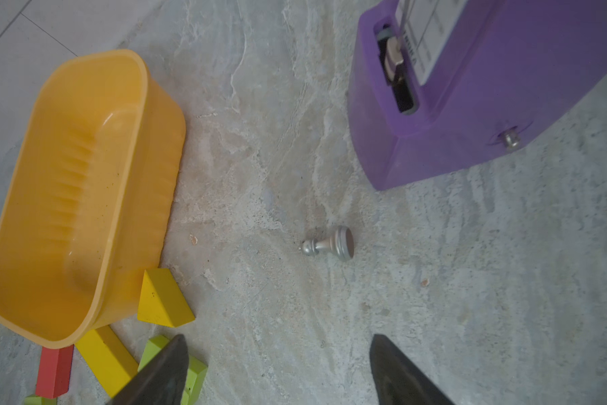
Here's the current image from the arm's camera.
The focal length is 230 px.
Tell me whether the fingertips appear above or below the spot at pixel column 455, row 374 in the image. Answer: above
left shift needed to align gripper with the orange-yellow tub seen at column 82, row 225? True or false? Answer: true
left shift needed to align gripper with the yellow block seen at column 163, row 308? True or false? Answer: true
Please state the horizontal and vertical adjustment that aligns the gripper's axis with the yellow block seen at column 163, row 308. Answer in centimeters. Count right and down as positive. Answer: [-10.0, 6.6]
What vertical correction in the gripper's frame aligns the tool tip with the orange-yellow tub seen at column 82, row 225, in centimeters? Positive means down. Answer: 5.1
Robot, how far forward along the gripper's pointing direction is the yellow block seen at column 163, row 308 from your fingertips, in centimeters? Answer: 7.7
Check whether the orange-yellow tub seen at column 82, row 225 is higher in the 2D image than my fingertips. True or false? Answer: true
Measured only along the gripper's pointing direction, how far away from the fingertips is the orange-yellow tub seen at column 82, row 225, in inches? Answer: 7.2
